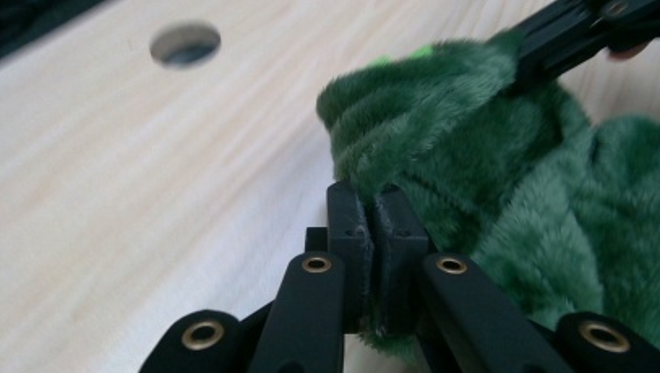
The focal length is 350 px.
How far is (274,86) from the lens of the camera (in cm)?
23.2

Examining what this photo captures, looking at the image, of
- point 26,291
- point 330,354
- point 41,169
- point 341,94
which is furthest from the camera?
point 41,169

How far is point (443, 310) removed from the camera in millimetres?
61

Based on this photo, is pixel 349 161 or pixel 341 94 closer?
pixel 349 161

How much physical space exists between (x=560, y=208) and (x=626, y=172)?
55 mm

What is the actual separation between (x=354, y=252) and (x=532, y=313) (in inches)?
2.23

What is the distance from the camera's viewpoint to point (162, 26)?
263mm

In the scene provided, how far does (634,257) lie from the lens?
0.404 feet

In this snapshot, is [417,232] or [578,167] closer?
[417,232]

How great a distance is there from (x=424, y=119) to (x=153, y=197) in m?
0.154

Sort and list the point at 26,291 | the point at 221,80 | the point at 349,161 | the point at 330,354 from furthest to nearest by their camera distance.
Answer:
the point at 221,80, the point at 26,291, the point at 349,161, the point at 330,354

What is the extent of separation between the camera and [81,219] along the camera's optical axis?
181 millimetres

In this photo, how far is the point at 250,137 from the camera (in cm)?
21.0

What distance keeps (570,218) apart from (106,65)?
0.280 metres

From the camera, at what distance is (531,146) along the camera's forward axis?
0.468ft

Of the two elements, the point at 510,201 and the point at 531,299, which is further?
the point at 510,201

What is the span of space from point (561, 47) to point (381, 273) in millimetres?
130

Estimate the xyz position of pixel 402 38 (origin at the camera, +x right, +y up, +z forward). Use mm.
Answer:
(54, 109, 259)

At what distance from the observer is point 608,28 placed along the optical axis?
13.5cm

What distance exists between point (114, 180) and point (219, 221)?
66 millimetres

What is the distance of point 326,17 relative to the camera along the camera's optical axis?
0.271 metres

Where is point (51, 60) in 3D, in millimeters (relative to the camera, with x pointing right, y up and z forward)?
(-193, 87, 243)

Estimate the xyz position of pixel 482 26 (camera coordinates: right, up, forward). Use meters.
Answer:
(0.117, 0.122, 0.268)
